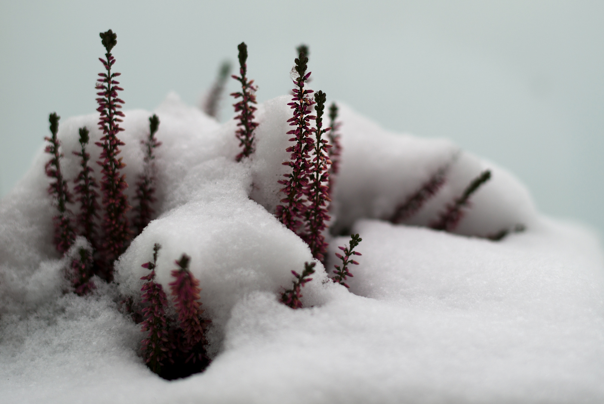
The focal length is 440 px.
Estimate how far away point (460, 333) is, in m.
0.157
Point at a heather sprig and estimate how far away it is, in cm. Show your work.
Location: (111, 160)
Edges: (106, 31), (111, 276)
Apparent size = sqrt((111 - 106)^2 + (276 - 31)^2) = 245 px
Real size: about 11.0 cm
Depth = focal length * real size / apparent size = 440 * 11.0 / 245 = 19.8 cm
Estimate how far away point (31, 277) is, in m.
0.200
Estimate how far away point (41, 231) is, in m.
0.210
